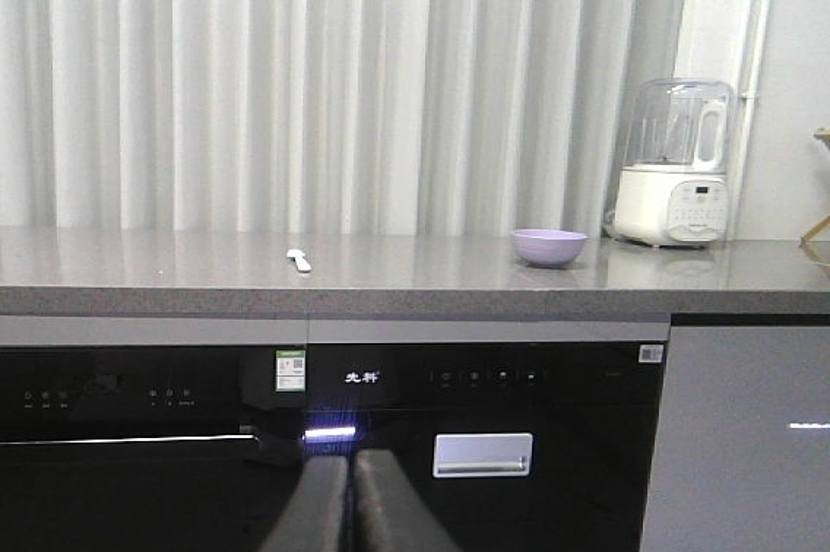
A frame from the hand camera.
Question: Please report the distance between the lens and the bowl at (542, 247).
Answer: 1254 mm

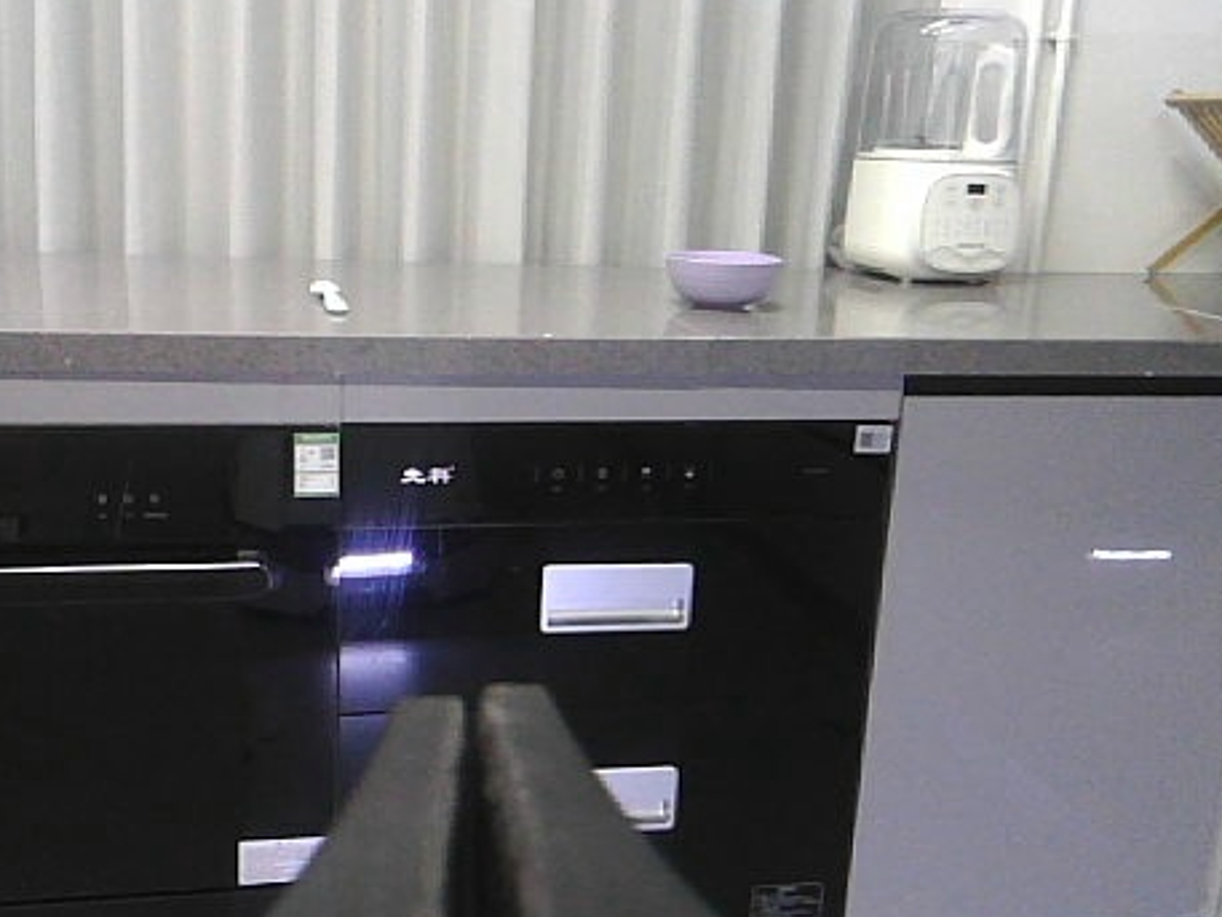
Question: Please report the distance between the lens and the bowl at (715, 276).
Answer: 1467 mm

